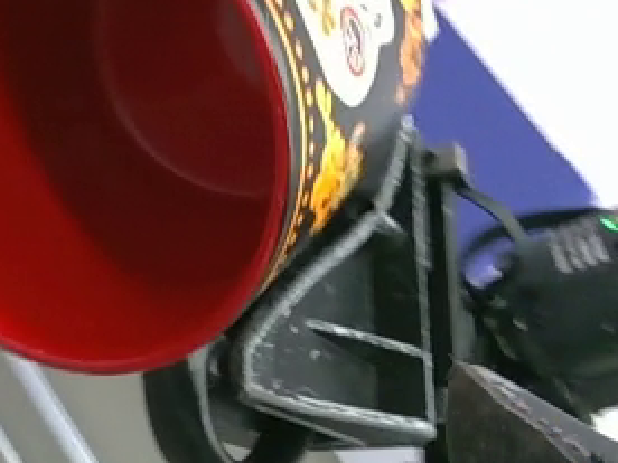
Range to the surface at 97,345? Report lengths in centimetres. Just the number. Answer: 17.6
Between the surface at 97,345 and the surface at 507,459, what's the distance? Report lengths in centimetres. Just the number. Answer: 8.9
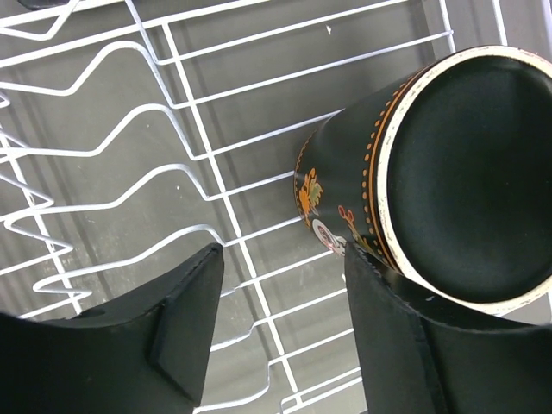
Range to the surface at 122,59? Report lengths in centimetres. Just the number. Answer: 21.6
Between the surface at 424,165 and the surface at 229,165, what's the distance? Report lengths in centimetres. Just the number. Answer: 14.5
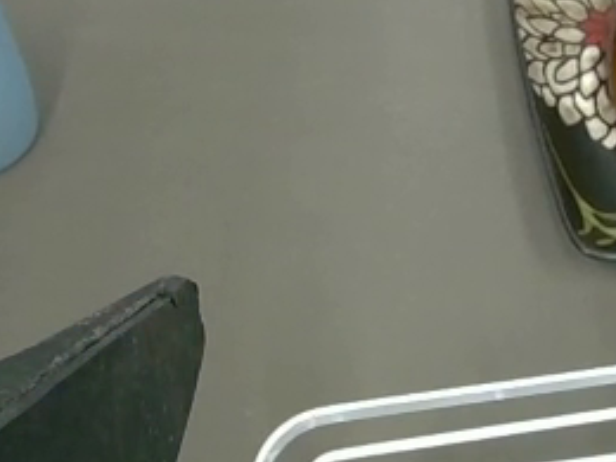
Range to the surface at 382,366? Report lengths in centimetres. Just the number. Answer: 39.6
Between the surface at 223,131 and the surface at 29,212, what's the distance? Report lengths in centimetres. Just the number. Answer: 9.6
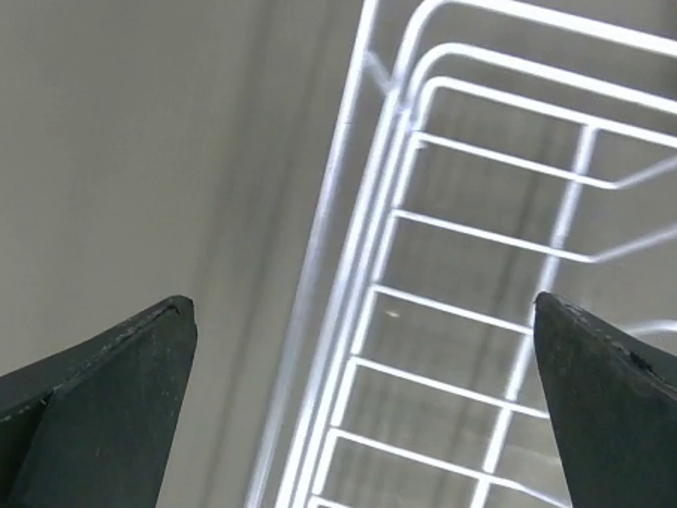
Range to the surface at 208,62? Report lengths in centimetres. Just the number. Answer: 24.0
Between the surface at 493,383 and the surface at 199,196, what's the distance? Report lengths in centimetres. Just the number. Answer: 14.6
